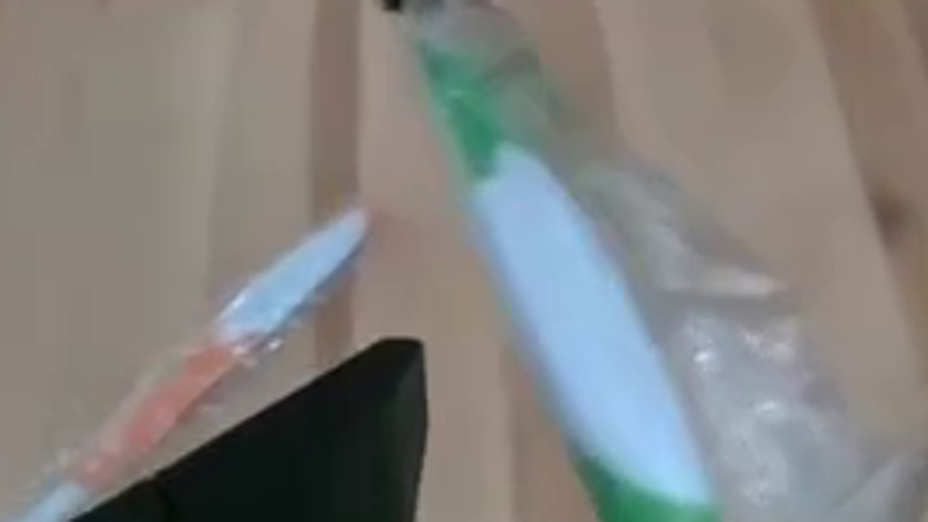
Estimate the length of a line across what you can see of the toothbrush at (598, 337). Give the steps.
Physical span ≈ 1.1 cm
Edges: (535, 367), (640, 319)
Apparent span = √((640 - 535)² + (367 - 319)²) = 115 px
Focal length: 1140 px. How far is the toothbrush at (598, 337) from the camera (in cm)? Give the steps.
Distance = focal length · physical span / apparent span = 1140 · 1.1 / 115 = 10.9 cm
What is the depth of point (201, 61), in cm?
38.2
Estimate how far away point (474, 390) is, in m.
0.33
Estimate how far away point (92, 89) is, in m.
0.37
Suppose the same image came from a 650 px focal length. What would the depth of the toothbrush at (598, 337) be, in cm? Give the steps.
Distance = focal length · physical span / apparent span = 650 · 1.1 / 115 = 6.2 cm
